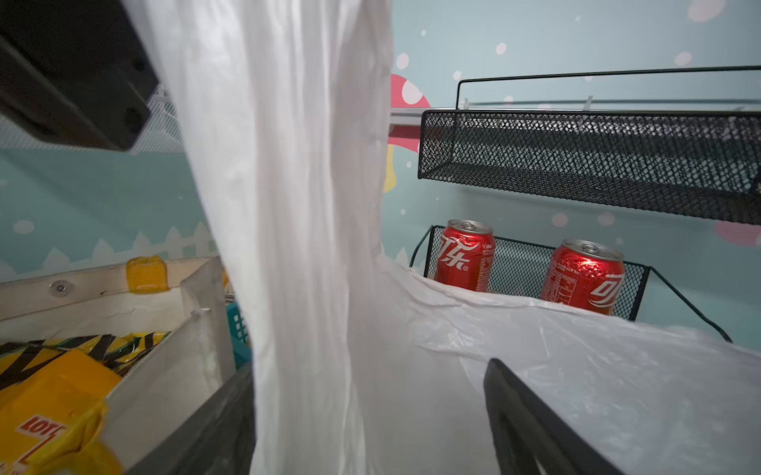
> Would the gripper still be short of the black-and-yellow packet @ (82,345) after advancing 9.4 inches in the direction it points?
no
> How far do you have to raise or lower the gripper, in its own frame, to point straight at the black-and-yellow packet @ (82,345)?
down: 4.9 inches
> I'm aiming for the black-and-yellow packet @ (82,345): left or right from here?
left
